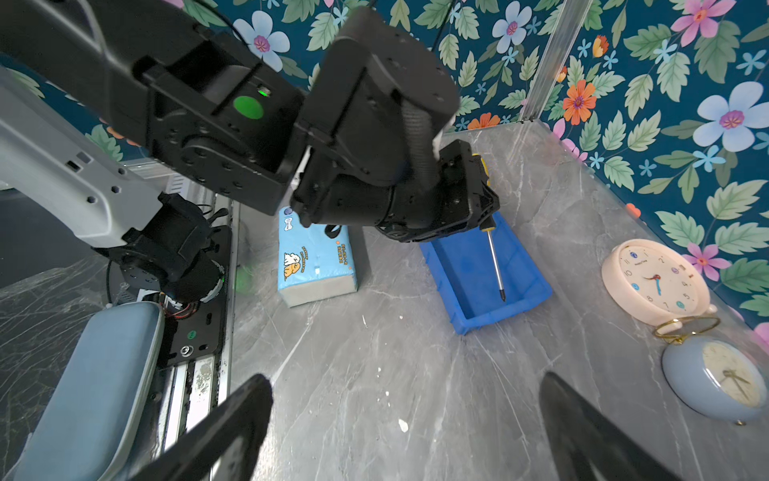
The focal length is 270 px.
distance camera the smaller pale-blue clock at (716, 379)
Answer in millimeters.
around 306 mm
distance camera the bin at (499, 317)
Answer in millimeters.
around 327 mm
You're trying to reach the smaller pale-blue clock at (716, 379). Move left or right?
right
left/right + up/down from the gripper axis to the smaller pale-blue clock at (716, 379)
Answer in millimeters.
361 mm right, then 191 mm down
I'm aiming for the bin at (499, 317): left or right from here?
right
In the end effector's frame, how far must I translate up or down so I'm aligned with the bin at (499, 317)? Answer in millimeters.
146 mm down
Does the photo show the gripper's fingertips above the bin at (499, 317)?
no
